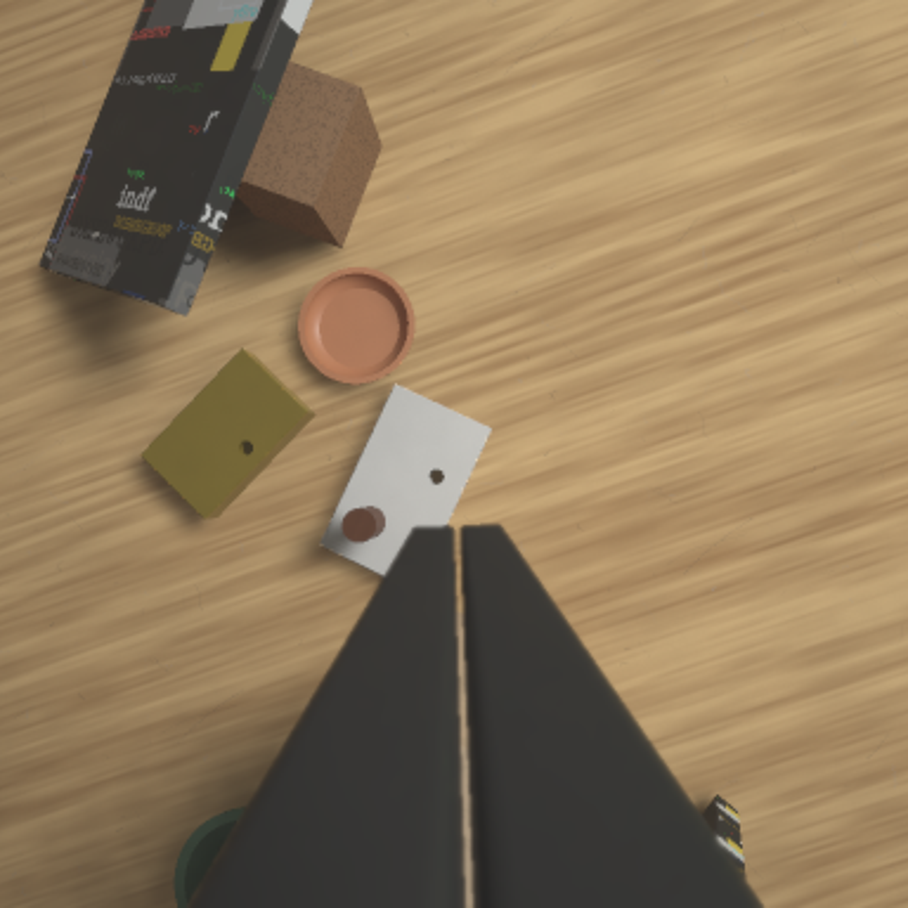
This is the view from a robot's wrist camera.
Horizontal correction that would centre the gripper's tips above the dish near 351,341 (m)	0.100 m
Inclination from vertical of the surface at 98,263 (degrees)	55 deg
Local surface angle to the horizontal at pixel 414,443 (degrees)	0 deg
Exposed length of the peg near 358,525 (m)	0.027 m
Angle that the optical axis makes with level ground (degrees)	86 deg
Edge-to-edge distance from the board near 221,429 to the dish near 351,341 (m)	0.016 m
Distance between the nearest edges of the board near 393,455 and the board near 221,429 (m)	0.029 m
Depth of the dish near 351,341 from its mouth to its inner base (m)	0.007 m
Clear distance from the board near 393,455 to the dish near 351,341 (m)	0.005 m
